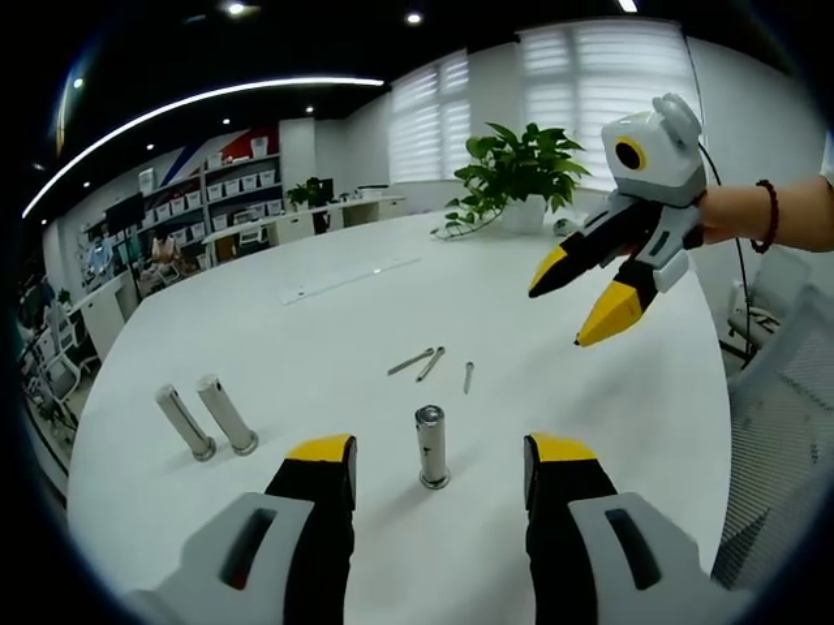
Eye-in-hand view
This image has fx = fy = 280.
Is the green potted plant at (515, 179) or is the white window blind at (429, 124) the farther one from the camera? The white window blind.
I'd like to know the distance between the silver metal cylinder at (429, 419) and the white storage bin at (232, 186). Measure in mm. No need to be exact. It comes to 5341 mm.
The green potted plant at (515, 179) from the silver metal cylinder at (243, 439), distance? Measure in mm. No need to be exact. 809 mm or so.
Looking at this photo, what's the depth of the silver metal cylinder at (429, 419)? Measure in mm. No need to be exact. The depth is 120 mm.
